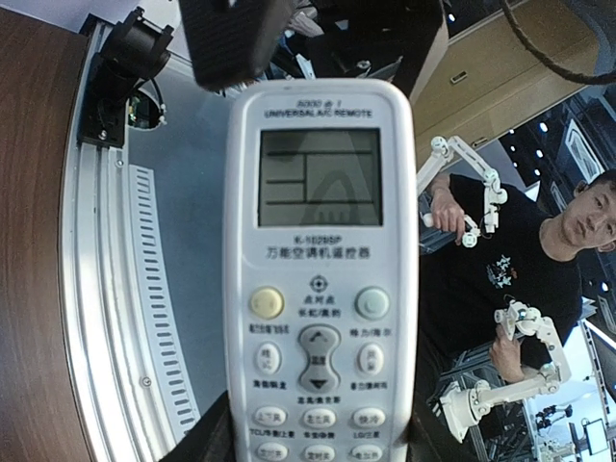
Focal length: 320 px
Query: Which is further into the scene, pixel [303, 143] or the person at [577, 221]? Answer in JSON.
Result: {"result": "person at [577, 221]"}
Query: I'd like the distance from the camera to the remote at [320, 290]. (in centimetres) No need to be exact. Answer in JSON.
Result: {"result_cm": 7}
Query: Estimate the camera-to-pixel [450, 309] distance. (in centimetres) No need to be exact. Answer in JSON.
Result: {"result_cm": 88}
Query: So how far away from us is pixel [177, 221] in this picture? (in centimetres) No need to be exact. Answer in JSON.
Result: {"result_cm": 41}
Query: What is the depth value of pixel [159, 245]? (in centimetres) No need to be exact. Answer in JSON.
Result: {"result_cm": 37}
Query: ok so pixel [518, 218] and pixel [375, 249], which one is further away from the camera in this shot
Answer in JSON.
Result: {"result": "pixel [518, 218]"}
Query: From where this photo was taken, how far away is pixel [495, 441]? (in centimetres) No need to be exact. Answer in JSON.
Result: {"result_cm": 263}
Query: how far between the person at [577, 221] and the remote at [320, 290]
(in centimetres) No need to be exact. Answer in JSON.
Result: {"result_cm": 84}
